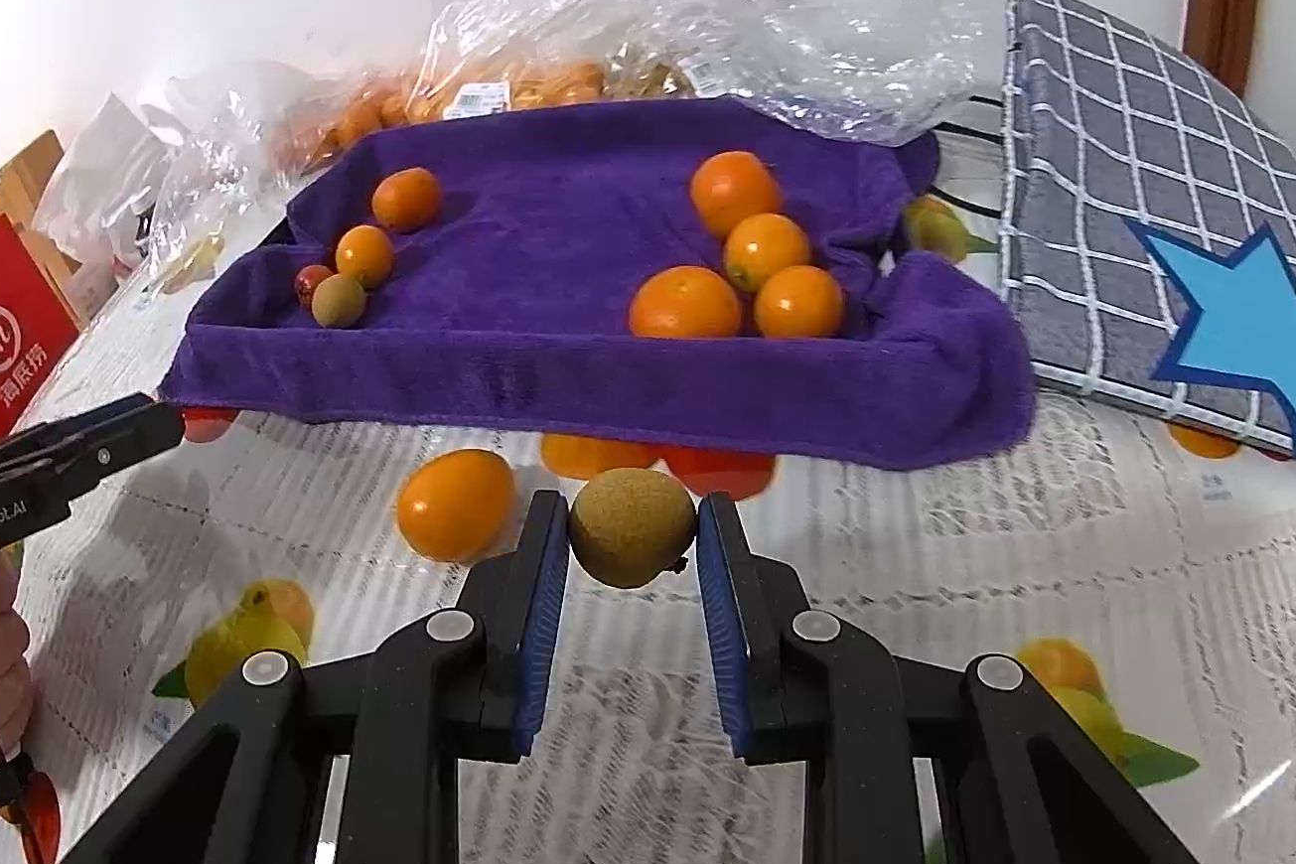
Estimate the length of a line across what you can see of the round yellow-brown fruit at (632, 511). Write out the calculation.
Physical size ≈ 2.4 cm
Endpoints: (632, 468), (632, 588)
Size in pixels = 588 - 468 = 120 px
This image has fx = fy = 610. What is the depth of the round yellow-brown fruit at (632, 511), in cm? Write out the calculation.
Distance = focal length * physical size / size in pixels = 610 * 2.4 / 120 = 12.2 cm
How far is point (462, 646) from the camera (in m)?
0.073
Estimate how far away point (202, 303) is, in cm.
25.8
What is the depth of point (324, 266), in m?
0.290
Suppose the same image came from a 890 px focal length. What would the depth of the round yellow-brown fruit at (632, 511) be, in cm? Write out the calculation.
Distance = focal length * physical size / size in pixels = 890 * 2.4 / 120 = 17.8 cm
